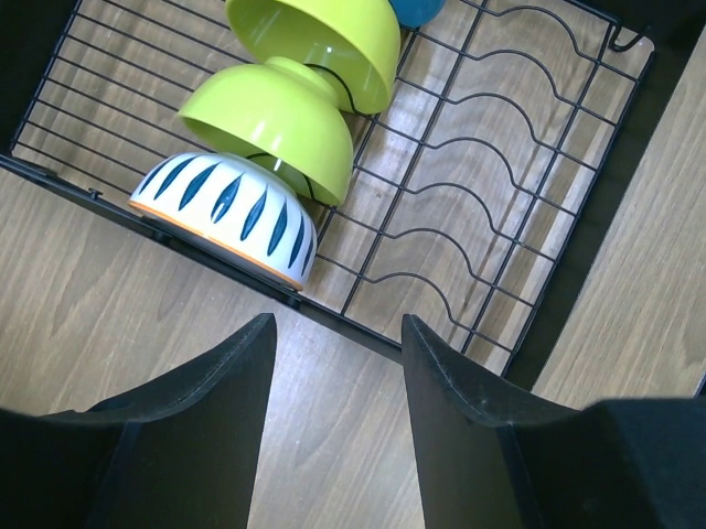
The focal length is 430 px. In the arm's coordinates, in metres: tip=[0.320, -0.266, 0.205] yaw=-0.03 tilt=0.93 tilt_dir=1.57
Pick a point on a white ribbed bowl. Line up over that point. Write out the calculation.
White ribbed bowl: pixel (226, 215)
Where the gripper would land: (357, 307)
Offset right in the picture ~ -0.060 m
Offset up in the picture ~ 0.049 m
Picture right, in the arm's axes = (cos(yaw), sin(yaw)) = (cos(-0.03), sin(-0.03)) = (1.000, -0.030)
Picture up, in the arm's axes = (-sin(yaw), cos(yaw)) = (0.030, 1.000)
Move = offset right * picture right + offset up * picture up = -0.060 * (1.000, -0.030) + 0.049 * (0.030, 1.000) = (-0.059, 0.051) m
Goal = tip + move = (0.320, -0.266) + (-0.059, 0.051) = (0.261, -0.215) m
Distance to move = sqrt((-0.059)**2 + 0.051**2) = 0.078 m
Lined up before moving (within 0.02 m)? 0.078 >= 0.02, so no
